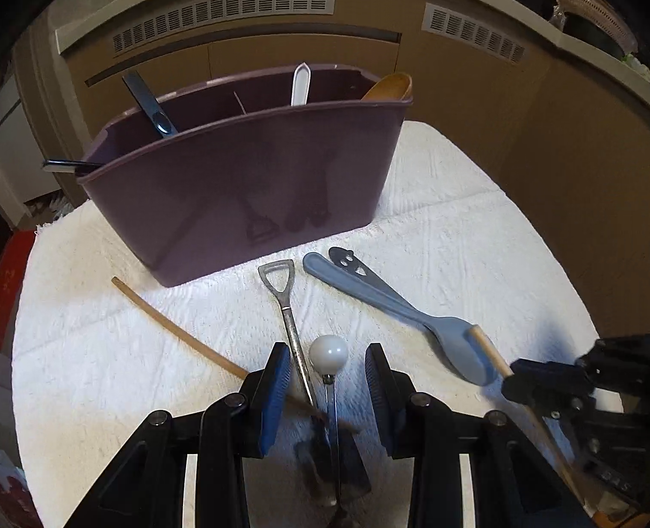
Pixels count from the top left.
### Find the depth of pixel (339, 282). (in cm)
Approximately 16.7 cm.

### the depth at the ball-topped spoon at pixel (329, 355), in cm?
It's about 13.3 cm away.

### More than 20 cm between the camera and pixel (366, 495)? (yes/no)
no

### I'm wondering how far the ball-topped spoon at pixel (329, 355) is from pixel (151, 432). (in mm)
approx 97 mm

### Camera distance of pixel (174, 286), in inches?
Pixel (174, 286) sits about 6.4 in away.

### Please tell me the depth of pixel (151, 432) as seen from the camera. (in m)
0.051 m, roughly.

